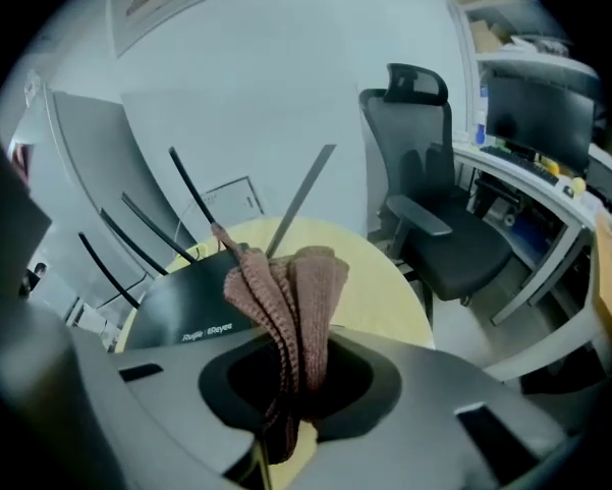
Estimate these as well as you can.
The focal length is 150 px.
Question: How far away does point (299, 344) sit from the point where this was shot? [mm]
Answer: Its depth is about 79 millimeters.

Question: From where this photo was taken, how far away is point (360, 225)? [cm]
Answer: Its depth is about 80.1 centimeters.

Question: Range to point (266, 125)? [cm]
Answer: 45.2 centimeters from the camera.

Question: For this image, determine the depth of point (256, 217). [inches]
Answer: About 25.8 inches from the camera.

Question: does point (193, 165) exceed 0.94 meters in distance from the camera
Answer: Nope

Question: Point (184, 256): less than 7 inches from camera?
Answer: Nope

